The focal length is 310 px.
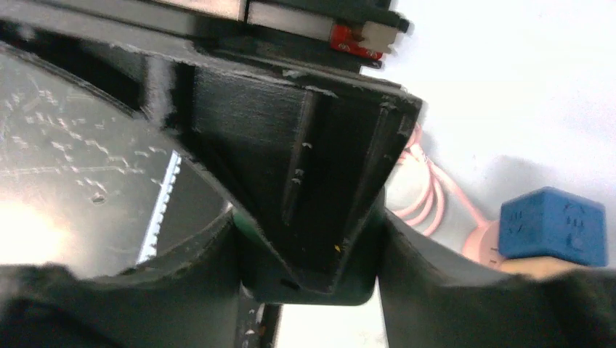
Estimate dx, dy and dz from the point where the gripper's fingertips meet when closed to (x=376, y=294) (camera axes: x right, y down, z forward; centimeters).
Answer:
(6.8, 10.5, 16.9)

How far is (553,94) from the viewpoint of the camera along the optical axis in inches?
16.96

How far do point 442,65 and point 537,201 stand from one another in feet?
0.749

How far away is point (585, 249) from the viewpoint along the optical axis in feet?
0.866

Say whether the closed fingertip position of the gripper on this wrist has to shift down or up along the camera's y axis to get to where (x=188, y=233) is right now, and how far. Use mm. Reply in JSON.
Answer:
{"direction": "down", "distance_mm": 42}

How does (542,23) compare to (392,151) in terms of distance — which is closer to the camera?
(392,151)

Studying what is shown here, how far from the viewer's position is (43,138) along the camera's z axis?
13.24 inches

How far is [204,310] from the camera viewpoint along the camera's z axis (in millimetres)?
86

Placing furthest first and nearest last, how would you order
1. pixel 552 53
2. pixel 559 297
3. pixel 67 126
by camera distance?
pixel 552 53
pixel 67 126
pixel 559 297

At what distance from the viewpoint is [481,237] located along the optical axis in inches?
12.82

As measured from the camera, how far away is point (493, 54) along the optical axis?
0.444 metres

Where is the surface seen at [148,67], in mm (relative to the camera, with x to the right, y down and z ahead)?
(-40, -26, 76)

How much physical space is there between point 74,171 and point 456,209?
1.384ft

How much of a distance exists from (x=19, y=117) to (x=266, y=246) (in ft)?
1.279

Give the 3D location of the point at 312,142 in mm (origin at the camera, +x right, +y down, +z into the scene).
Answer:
(1, -8, 81)

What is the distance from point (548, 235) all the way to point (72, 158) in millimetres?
470

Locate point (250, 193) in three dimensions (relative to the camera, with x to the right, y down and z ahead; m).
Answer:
(-0.018, 0.006, 0.091)

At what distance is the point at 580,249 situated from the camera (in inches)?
10.34

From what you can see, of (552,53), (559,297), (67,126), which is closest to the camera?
(559,297)

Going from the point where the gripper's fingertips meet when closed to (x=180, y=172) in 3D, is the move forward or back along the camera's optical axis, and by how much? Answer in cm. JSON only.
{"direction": "forward", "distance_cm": 18.8}

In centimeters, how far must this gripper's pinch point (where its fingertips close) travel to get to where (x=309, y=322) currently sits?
20.2

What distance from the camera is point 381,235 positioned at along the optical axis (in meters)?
0.117

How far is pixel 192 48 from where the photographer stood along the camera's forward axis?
0.072 metres

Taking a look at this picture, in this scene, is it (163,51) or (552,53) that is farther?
(552,53)

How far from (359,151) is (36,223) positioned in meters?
0.368

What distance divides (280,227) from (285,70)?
4.7cm

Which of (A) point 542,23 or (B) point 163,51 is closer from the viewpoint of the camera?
(B) point 163,51
